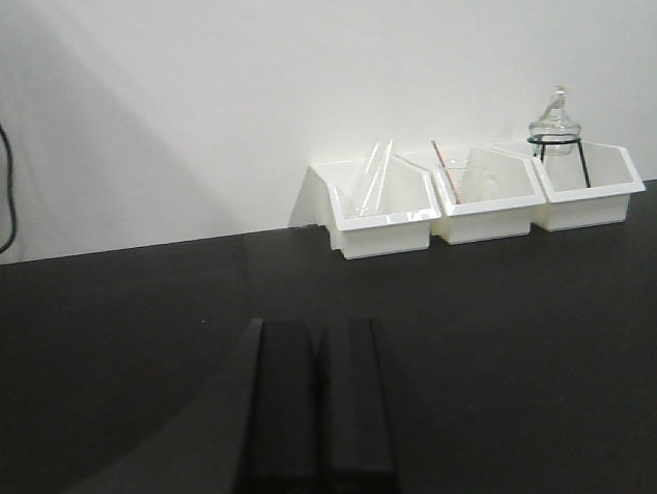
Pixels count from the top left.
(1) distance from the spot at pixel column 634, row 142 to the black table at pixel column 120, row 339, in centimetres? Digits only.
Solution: 98.4
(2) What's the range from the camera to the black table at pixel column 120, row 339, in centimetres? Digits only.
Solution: 57.0
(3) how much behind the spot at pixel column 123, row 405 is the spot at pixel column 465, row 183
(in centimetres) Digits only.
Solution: 48.4
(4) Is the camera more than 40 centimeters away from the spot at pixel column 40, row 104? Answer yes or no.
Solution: yes
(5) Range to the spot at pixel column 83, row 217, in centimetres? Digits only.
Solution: 85.8
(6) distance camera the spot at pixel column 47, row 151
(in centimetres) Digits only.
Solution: 81.4
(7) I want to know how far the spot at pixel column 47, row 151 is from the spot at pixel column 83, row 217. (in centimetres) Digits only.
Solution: 12.0
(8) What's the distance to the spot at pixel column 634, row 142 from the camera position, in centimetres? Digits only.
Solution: 101.0
